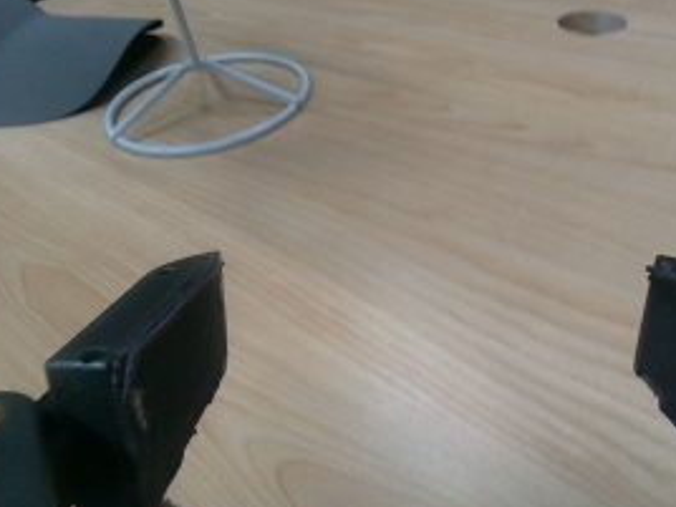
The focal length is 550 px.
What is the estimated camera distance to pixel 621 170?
26.2 centimetres

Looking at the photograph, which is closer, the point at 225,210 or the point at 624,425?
the point at 624,425

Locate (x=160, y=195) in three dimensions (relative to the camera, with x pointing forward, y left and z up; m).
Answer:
(0.301, 0.095, 0.031)

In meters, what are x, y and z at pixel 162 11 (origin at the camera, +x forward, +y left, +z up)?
(0.548, 0.169, 0.235)

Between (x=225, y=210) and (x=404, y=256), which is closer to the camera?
(x=404, y=256)

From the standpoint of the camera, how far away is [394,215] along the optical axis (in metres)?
0.26

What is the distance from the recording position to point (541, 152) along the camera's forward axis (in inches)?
11.12

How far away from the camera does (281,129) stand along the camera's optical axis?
0.34 m

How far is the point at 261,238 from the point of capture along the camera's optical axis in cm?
26.1

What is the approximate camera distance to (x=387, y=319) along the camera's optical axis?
213mm

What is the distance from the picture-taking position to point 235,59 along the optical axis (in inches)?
16.76

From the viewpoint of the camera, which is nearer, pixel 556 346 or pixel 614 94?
pixel 556 346

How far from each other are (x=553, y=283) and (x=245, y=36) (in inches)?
13.99

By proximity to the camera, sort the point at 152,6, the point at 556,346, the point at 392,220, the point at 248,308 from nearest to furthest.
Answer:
the point at 556,346
the point at 248,308
the point at 392,220
the point at 152,6

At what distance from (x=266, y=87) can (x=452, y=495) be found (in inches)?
11.20

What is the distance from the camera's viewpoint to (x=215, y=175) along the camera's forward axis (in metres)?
0.31

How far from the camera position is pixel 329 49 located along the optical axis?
0.42 meters

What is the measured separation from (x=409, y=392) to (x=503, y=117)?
7.64 inches

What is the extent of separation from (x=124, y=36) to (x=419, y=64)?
0.21 meters

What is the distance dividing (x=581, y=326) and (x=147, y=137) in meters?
0.28

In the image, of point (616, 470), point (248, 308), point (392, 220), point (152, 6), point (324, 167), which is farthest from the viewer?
point (152, 6)

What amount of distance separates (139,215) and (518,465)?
0.715 ft

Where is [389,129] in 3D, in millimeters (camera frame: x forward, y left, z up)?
(320, -31, 72)
